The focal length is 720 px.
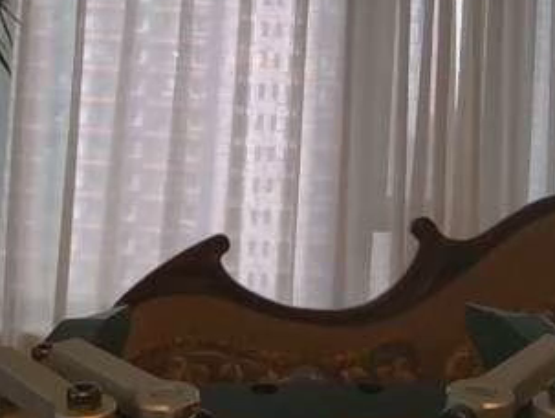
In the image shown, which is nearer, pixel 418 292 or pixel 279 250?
pixel 418 292

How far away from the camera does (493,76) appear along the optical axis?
2614 mm

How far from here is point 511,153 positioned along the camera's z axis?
2.626m

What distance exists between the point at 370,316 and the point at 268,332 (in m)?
0.299

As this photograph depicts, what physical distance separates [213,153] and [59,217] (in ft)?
1.898

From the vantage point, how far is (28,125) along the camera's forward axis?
8.163 ft

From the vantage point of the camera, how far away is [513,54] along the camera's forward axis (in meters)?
2.618

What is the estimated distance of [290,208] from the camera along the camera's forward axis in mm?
2559

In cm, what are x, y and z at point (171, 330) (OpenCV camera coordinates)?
(-26.1, 29.6, 180.0)

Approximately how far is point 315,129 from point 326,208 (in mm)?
282

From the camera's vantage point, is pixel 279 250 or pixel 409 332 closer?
pixel 409 332

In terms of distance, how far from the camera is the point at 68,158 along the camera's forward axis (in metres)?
2.493

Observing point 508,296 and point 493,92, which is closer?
point 508,296

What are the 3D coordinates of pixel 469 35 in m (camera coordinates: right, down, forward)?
(0.703, -0.634, 2.604)

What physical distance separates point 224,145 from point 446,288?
0.954m

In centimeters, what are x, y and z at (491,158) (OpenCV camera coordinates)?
(77.7, -18.6, 262.1)

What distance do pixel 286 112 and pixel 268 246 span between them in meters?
0.476

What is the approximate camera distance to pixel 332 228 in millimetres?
2570

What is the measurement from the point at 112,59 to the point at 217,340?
3.890 feet

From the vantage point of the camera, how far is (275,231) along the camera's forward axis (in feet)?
8.391

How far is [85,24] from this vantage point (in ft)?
8.163
